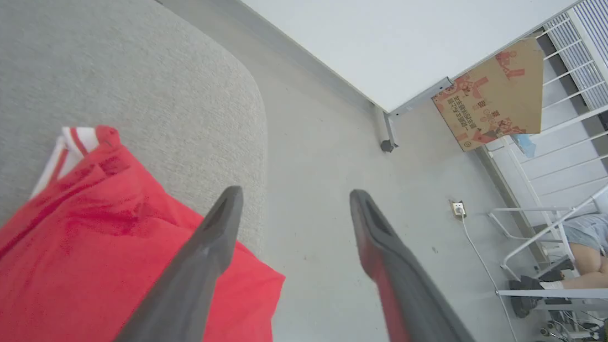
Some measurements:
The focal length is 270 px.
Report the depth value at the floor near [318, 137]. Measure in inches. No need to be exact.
41 in

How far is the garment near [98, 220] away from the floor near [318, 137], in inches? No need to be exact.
37 in

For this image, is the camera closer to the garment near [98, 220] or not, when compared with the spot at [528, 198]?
yep

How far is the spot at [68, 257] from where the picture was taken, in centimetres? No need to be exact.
12 cm

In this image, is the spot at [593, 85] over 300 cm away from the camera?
nope

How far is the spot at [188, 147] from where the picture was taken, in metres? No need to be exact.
0.24 m

